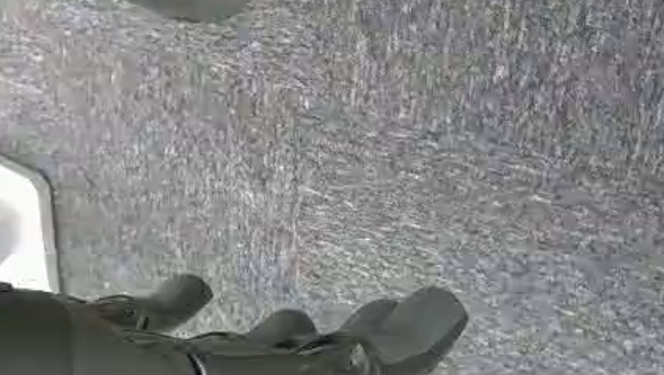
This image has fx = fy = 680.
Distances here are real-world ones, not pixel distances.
line length the spot at (36, 88) to the spot at (134, 82): 22 centimeters
farther from viewpoint the spot at (484, 22) vs the spot at (463, 261): The spot at (463, 261)
the spot at (600, 27) observed depth: 62 centimeters
measured depth of the spot at (523, 179): 70 centimeters
estimated depth of the spot at (134, 82): 94 centimeters
camera depth of the spot at (36, 88): 105 centimeters
